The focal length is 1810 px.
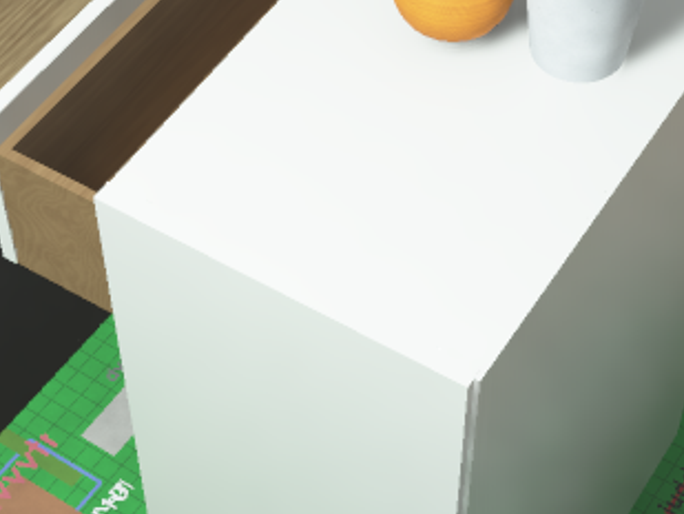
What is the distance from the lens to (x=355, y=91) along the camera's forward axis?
1130 mm

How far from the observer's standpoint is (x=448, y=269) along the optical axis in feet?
3.419

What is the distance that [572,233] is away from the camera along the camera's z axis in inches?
41.66

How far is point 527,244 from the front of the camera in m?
1.053

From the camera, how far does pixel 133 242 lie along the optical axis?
1087 mm

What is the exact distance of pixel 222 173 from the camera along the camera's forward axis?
108.8 cm

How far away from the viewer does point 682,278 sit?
1.408 meters

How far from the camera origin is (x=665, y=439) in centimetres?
169.4

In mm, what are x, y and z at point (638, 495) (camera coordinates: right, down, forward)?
(277, 222, 1697)

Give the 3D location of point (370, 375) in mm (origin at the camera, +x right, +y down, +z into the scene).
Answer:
(17, 68, 1040)

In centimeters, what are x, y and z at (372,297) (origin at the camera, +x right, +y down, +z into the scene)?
(1.8, 2.3, 102.9)

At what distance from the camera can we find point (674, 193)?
123.8cm
